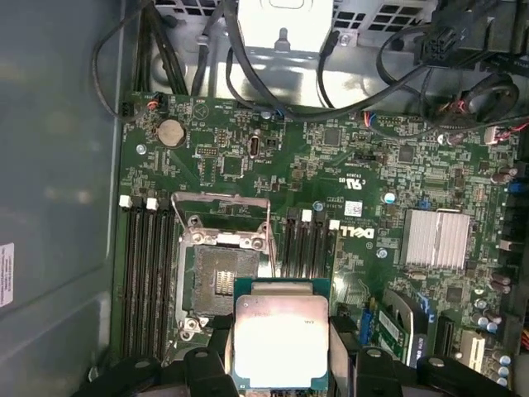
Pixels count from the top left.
Can I get the width of the finned heatsink at (x=438, y=241)? Answer: 0.047 m
The finned heatsink at (x=438, y=241) or the cpu at (x=279, y=338), which one's closer? Answer: the cpu
What depth does the camera see the socket at (x=225, y=272) at? Answer: 0.259 m
